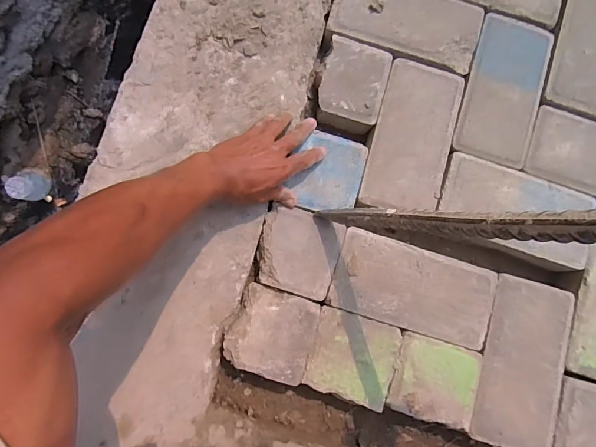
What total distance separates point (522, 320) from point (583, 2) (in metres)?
0.449

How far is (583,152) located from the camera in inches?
20.76

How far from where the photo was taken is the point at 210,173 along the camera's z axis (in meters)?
0.393

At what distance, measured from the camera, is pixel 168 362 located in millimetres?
474

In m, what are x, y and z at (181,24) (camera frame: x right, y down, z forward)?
(-0.152, -0.258, 0.513)

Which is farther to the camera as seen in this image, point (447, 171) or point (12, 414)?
point (447, 171)

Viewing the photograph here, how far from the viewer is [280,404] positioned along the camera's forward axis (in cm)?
52.0

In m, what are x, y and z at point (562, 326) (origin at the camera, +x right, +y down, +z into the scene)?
(0.340, 0.133, 0.506)

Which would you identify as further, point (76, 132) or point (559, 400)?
point (76, 132)

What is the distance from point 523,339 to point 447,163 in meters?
0.246

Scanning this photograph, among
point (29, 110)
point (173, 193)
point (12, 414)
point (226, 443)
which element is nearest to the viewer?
point (12, 414)

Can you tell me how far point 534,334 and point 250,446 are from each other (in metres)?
0.380

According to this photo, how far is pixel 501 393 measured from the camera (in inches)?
19.17

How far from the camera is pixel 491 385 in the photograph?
0.489 meters

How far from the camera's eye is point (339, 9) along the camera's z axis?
1.751ft

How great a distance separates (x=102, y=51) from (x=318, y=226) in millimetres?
691

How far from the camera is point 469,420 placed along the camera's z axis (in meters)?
0.478

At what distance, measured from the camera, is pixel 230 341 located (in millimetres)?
483

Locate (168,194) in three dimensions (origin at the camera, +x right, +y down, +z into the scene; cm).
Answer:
(-10.9, -2.4, 33.5)

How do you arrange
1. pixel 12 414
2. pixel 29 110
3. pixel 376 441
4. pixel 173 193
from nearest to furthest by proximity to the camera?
1. pixel 12 414
2. pixel 173 193
3. pixel 376 441
4. pixel 29 110

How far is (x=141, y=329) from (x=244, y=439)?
0.179 meters

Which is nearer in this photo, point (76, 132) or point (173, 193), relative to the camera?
point (173, 193)

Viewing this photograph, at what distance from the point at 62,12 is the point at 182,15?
45.1 centimetres
